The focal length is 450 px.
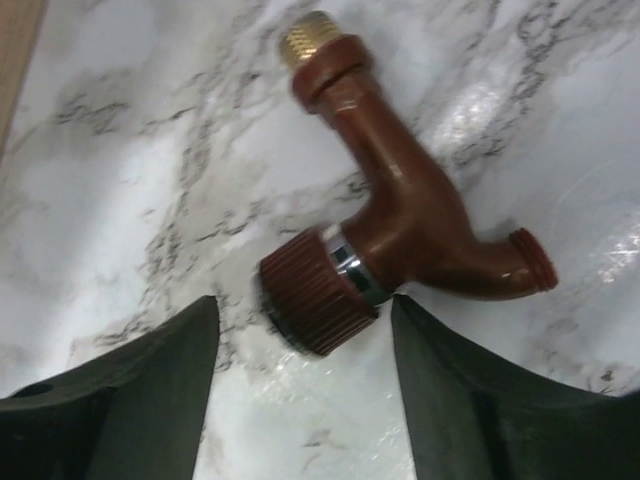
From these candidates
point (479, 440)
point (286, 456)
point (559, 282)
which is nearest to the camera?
point (479, 440)

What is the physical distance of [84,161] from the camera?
0.198m

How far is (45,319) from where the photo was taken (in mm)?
221

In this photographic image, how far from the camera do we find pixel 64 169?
0.665 ft

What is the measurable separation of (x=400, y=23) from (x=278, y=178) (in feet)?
0.221

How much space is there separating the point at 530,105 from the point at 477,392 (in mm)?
102

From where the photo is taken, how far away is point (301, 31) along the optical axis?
0.458 ft

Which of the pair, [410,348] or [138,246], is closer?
[410,348]

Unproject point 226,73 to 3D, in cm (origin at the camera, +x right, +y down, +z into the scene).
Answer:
(-3.5, -6.3, 17.0)

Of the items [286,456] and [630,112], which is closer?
[630,112]

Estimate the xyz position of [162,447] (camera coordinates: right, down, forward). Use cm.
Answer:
(-3.4, 4.5, 9.5)

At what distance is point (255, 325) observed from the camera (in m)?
0.182

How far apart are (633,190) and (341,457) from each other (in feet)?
0.461

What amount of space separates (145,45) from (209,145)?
1.92 inches

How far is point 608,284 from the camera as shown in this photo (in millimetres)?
137

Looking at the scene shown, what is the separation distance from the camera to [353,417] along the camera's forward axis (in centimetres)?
17.3

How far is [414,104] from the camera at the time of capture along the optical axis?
0.149 meters

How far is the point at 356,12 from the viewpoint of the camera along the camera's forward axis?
151 millimetres

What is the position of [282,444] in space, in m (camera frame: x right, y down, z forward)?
(-0.016, 0.085, 0.186)

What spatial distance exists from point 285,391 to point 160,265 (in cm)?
7.5

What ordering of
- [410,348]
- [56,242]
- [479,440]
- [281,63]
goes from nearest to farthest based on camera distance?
[479,440] < [410,348] < [281,63] < [56,242]

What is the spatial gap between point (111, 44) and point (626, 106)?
189mm

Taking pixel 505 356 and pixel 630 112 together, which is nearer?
pixel 630 112
